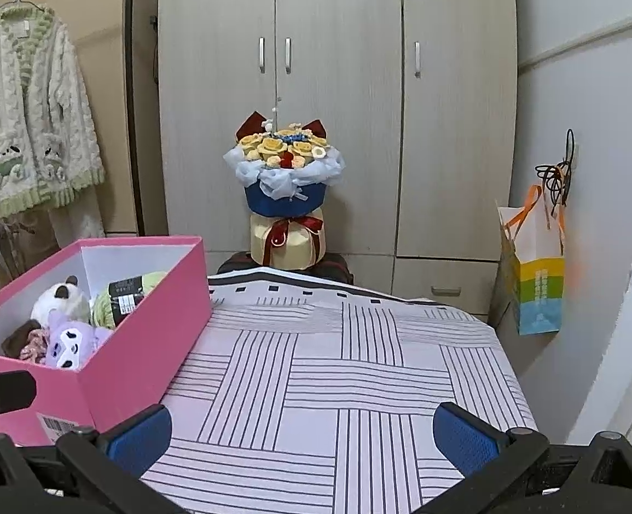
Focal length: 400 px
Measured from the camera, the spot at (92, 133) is 45 in away.
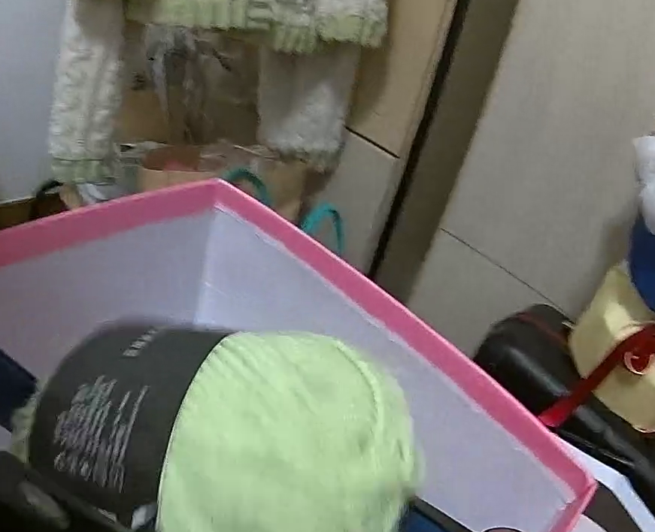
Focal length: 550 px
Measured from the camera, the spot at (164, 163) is 43 in away.
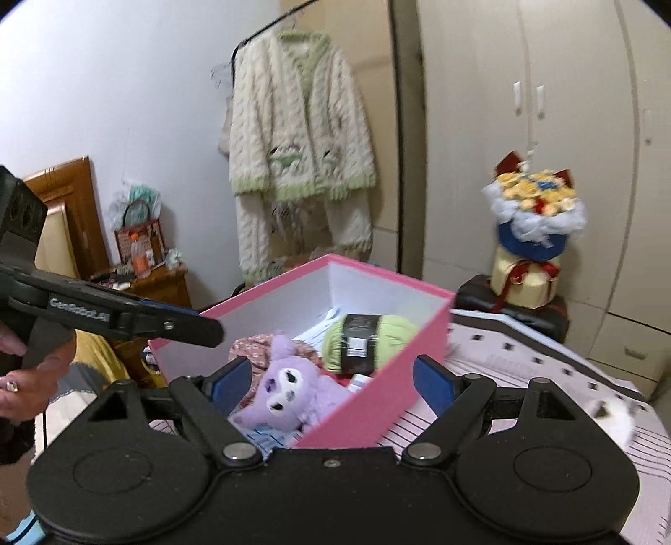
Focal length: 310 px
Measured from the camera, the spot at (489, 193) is 26 in away.
